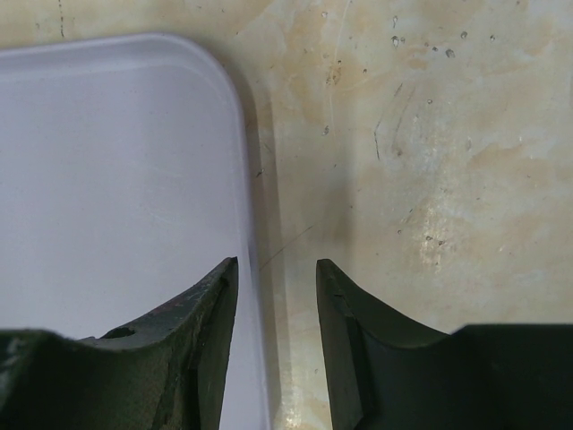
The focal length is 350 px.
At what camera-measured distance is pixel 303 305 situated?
168mm

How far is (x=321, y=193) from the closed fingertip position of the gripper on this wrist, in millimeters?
36

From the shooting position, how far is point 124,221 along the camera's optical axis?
16.9 centimetres

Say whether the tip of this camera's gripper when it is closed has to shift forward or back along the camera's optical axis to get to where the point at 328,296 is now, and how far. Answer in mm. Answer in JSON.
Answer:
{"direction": "back", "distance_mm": 39}

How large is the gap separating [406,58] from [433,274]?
0.091m

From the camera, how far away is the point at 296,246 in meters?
0.160

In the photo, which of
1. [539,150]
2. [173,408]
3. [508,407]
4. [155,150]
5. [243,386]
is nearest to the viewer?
[508,407]

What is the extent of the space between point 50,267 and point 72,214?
0.113 ft

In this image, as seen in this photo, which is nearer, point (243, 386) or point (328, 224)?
point (328, 224)

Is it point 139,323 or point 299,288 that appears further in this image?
point 299,288

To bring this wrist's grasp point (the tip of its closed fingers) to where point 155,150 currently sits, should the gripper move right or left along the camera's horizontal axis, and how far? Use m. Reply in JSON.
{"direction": "left", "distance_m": 0.055}

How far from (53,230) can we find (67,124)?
0.055 m

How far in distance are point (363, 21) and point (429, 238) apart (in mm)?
91

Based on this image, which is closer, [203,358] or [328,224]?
[203,358]

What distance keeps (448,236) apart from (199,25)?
13.6 cm

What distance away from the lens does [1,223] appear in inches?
7.07

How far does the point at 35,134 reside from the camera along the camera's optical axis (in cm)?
16.4

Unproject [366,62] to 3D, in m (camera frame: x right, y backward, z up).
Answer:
(0.031, -0.136, 0.061)

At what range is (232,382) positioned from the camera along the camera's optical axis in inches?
7.21

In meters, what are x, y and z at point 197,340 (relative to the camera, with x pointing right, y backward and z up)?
(-0.020, -0.079, -0.028)

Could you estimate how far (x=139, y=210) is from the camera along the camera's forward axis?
16.6 cm

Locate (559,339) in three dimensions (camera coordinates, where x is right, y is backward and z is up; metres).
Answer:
(0.027, -0.034, -0.012)

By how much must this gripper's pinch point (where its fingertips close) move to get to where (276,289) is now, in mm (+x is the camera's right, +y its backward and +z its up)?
(-1, -18, -14)

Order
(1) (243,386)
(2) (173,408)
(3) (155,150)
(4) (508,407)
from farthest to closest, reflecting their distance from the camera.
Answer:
(1) (243,386)
(3) (155,150)
(2) (173,408)
(4) (508,407)

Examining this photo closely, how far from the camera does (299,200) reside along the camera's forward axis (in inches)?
6.09

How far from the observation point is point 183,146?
0.507 ft
